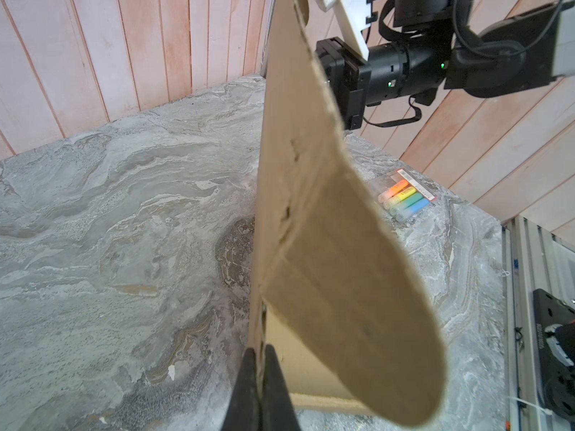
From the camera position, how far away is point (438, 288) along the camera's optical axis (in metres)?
0.412

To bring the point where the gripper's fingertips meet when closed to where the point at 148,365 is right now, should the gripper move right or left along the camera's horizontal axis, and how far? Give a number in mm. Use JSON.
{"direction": "left", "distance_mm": 127}

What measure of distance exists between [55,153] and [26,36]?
5.51 inches

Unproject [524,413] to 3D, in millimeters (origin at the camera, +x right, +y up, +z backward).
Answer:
(300, -237, -343)

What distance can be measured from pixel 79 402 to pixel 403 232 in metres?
0.498

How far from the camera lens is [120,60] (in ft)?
1.259

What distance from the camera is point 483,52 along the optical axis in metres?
0.261

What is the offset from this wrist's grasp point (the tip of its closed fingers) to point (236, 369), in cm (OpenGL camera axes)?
(-4.3, -10.0, -15.6)

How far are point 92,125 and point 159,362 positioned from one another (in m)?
0.395

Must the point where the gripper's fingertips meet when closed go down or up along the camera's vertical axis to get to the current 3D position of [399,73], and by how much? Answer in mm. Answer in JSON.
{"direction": "up", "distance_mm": 200}

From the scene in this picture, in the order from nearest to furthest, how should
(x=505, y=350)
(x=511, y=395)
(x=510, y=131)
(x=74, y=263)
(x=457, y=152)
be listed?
(x=74, y=263), (x=511, y=395), (x=505, y=350), (x=510, y=131), (x=457, y=152)

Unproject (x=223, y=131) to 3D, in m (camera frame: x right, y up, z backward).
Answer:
(-0.135, 0.162, -0.491)

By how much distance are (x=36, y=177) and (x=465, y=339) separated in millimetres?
640

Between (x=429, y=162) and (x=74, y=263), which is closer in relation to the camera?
(x=74, y=263)

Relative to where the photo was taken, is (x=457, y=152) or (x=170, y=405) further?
(x=457, y=152)

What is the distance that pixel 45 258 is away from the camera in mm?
246

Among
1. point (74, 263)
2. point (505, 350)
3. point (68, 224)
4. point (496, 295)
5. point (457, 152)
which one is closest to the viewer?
point (74, 263)

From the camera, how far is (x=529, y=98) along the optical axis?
535 millimetres

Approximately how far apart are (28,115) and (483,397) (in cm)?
70.3

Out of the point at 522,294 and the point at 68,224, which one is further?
the point at 522,294

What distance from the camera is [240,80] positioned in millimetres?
649

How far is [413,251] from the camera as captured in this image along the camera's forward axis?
0.447m

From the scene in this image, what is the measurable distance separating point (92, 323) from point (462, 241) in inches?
23.86

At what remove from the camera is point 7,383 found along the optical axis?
180 millimetres

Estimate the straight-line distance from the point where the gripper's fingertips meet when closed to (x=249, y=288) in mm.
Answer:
222

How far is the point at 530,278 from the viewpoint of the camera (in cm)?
50.9

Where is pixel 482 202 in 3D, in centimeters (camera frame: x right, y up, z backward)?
(47.4, 2.9, -66.1)
